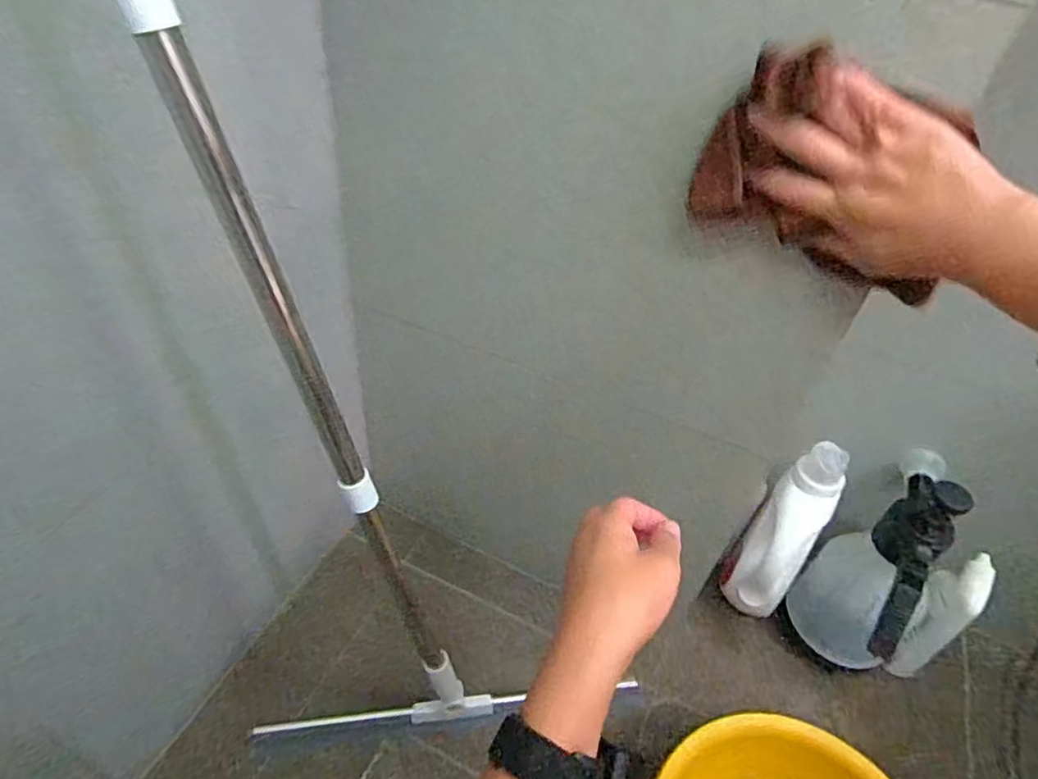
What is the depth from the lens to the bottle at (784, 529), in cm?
83.1
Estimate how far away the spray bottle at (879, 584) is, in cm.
76.5
